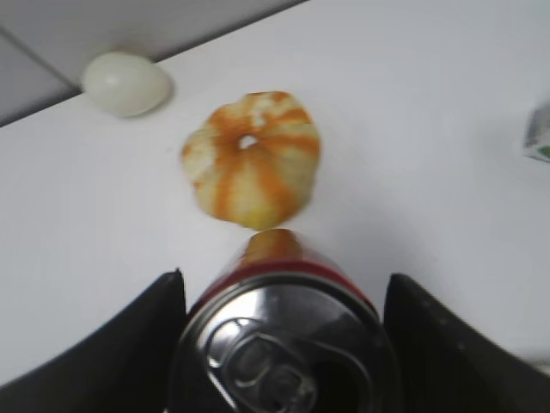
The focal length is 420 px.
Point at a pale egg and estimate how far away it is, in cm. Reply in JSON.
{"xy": [125, 83], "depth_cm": 31.0}
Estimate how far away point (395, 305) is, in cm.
10.8
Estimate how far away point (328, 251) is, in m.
0.325
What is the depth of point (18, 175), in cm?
33.9
